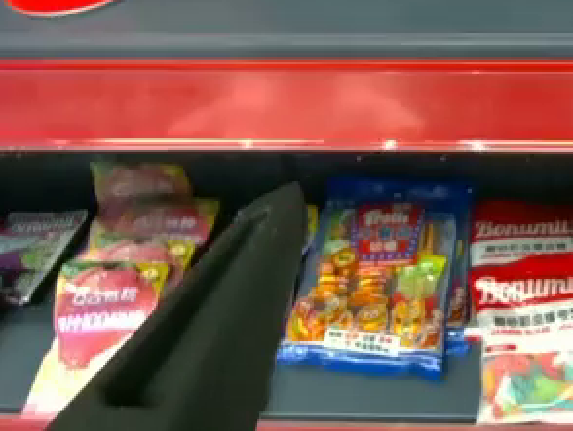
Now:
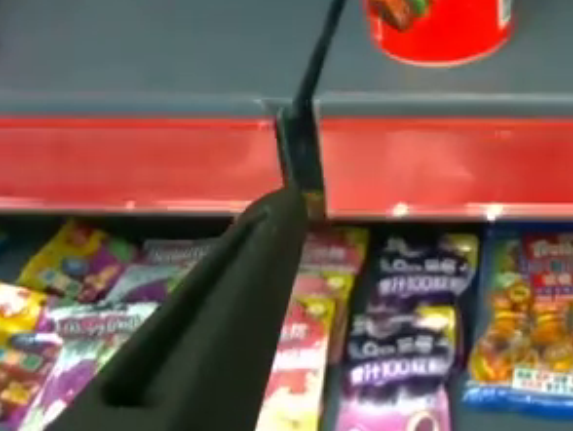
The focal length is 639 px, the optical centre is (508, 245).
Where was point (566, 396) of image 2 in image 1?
[372, 355]
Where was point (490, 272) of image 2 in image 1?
[322, 239]
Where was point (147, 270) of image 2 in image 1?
[6, 240]
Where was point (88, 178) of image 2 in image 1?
out of view
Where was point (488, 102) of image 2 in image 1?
[68, 43]
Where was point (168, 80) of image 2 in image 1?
out of view
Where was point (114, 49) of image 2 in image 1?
out of view
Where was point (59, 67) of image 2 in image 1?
out of view
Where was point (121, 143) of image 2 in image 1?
out of view
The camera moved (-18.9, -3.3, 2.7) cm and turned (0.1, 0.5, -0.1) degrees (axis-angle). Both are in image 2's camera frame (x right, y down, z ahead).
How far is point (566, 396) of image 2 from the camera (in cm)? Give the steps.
Match in image 1: (372, 355)
Lens distortion: small
Without the rotation = (372, 355) rotated by (-0.1, -0.5, 0.1) degrees = (366, 356)
Disparity in x = 366 - 566 = -200 px
Pixels from centre = 366 - 508 = -142 px
Depth = (focal length * move right - pixels from centre * move ahead) / disparity = (639 * (-18.9) - (-142) * 2.7) / (-200) = (-12077.1 - (-383.4)) / (-200) = -11693.7 / (-200) = 58.5 cm
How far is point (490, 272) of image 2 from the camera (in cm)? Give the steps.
Match in image 1: (322, 239)
Lens distortion: small
Without the rotation = (322, 239) rotated by (-0.1, -0.5, 0.1) degrees = (316, 240)
Disparity in x = 316 - 490 = -174 px
Pixels from centre = 316 - 508 = -192 px
Depth = (focal length * move right - pixels from centre * move ahead) / disparity = (639 * (-18.9) - (-192) * 2.7) / (-174) = (-12077.1 - (-518.4)) / (-174) = -11558.7 / (-174) = 66.4 cm
